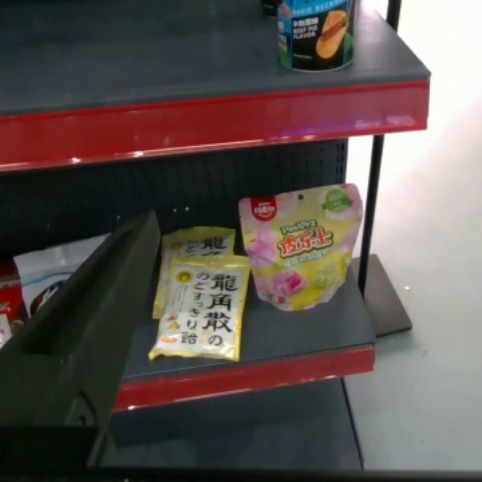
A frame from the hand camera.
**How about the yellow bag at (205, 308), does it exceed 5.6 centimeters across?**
Yes.

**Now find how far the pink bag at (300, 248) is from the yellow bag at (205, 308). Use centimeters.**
Straight line: 18.4 centimeters.

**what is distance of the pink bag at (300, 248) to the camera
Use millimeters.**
About 645 millimeters from the camera.

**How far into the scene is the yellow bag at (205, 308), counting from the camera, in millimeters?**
Its depth is about 697 millimeters.

